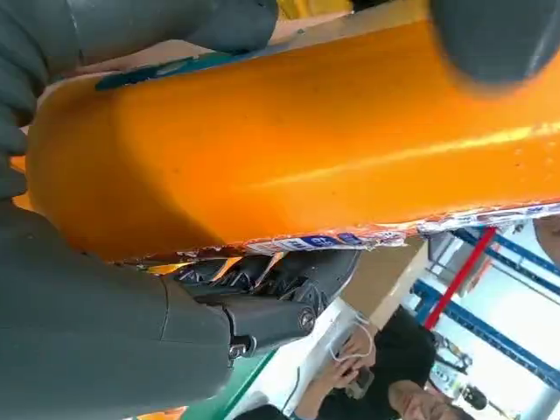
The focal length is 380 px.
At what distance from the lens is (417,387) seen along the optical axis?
4.490ft

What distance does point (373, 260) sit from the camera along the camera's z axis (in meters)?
0.862

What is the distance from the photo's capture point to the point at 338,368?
1.202 meters

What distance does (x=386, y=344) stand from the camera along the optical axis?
4.928 feet

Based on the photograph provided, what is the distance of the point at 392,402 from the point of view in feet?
4.442

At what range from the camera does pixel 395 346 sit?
1.493 meters

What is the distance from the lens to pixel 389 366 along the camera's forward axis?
1458 millimetres
